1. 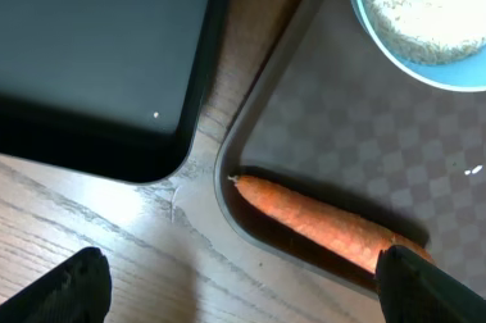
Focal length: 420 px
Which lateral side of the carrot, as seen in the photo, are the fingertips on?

left

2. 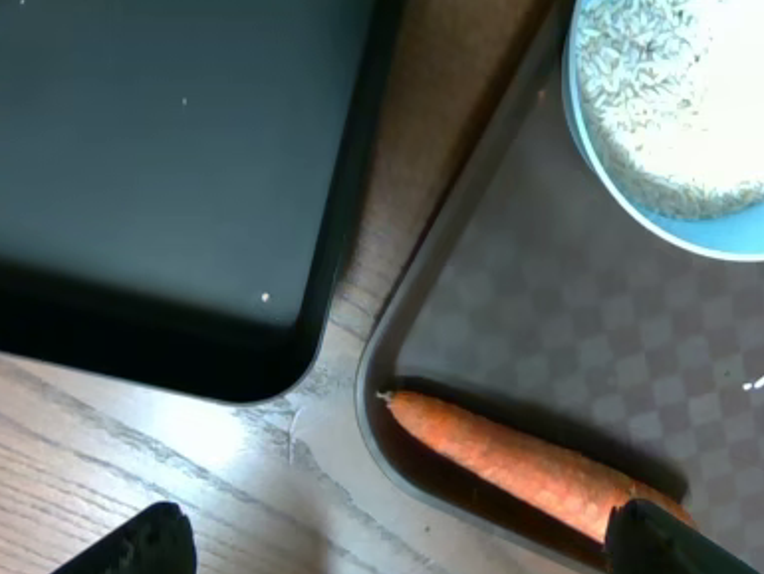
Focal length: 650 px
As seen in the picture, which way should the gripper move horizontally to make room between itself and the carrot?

left

